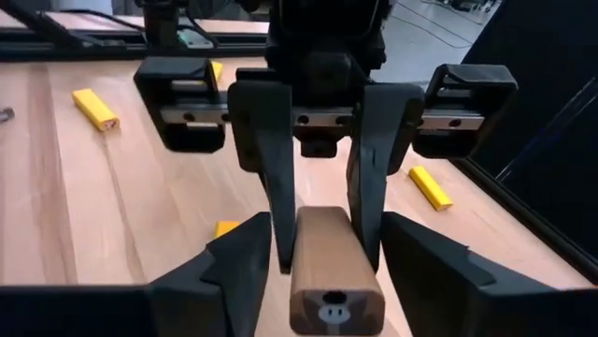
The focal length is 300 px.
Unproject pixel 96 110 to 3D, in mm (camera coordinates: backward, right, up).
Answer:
(-376, -256, 75)

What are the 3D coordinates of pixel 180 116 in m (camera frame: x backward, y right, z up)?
(-0.155, -0.062, 0.028)

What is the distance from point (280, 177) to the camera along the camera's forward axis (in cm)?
11.5

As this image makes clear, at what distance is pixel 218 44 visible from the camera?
573mm

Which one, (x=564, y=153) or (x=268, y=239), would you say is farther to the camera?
(x=564, y=153)

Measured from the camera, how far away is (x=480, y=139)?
165mm

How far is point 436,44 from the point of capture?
154.81 inches

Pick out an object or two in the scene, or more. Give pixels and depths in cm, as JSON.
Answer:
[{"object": "tan block", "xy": [333, 262], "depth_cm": 8.3}]

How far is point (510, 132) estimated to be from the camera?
1285mm

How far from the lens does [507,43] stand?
1.247 meters

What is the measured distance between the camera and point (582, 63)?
1038mm

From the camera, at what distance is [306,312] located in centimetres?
7.2

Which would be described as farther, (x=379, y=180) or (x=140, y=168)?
(x=140, y=168)

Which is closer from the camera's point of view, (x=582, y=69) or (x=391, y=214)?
(x=391, y=214)

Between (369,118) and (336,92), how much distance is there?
1.22 inches

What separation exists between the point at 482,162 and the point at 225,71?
1.324 m

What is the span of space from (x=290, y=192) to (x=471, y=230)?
38.5 centimetres

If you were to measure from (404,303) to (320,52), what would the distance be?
11.2 cm
